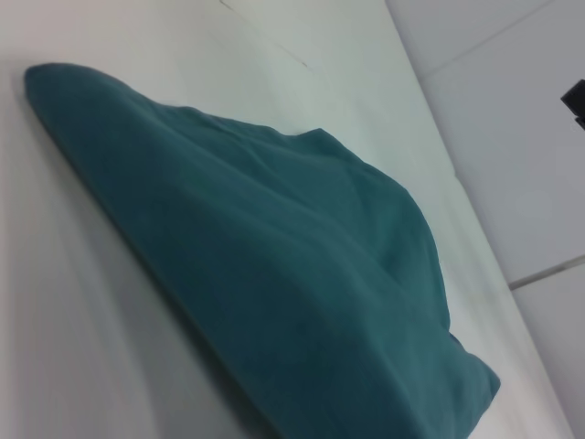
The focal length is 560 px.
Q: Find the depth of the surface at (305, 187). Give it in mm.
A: About 366 mm.
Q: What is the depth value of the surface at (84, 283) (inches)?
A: About 7.8 in.
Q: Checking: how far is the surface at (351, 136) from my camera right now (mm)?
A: About 530 mm.
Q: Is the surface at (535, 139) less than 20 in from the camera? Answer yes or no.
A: No.
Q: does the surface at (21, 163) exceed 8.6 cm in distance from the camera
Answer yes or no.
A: Yes.
